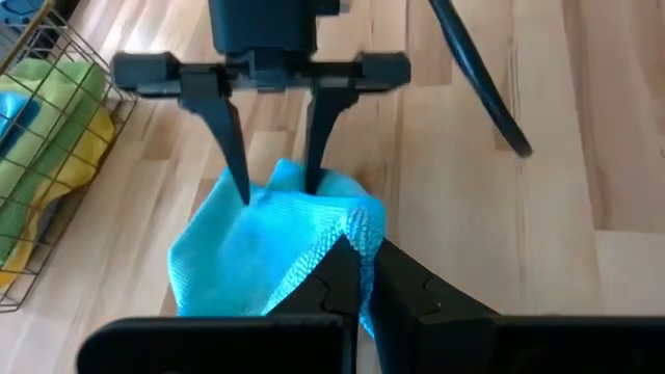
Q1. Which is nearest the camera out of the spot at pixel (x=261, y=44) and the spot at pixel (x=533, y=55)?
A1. the spot at pixel (x=261, y=44)

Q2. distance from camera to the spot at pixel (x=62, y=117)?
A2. 12.3 inches

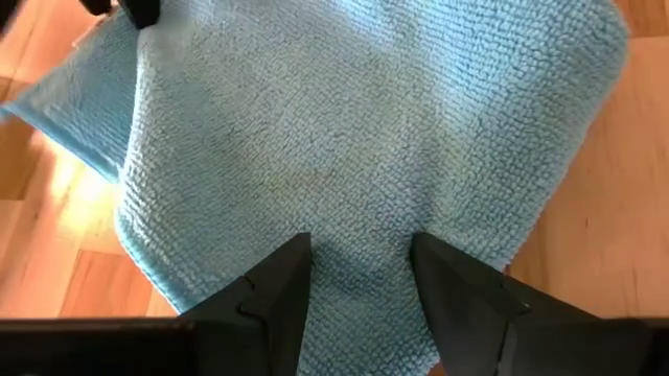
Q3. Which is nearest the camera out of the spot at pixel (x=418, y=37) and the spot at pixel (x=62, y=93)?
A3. the spot at pixel (x=418, y=37)

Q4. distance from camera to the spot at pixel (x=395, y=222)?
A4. 4.0 inches

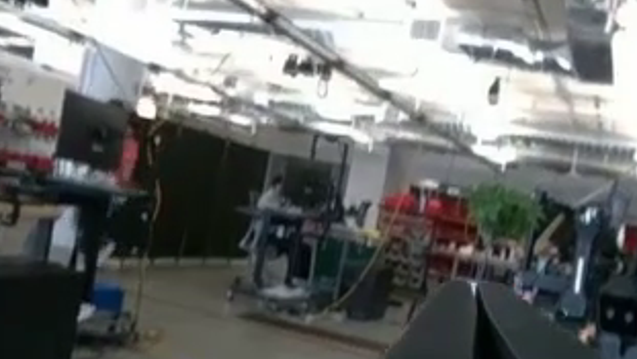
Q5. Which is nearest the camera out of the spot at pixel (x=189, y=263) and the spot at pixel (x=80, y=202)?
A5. the spot at pixel (x=80, y=202)

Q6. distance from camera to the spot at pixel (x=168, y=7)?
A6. 216.5 inches

